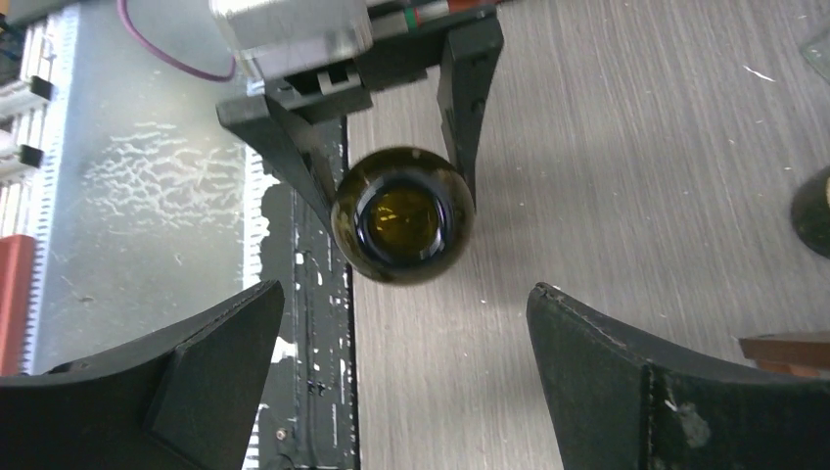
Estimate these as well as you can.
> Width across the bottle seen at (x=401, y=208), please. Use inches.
Width-wise, the bottle seen at (x=401, y=208) comes in at 2.7 inches.
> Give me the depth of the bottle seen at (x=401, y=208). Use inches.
The picture puts the bottle seen at (x=401, y=208) at a depth of 7.8 inches.
